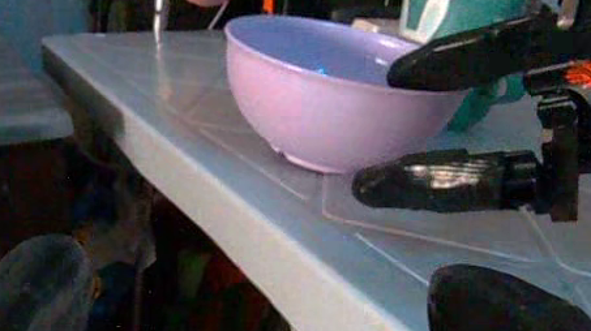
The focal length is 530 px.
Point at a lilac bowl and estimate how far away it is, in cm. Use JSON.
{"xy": [309, 85], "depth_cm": 24.9}
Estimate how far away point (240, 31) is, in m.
0.310
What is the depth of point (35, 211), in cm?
42.2
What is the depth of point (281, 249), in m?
0.251
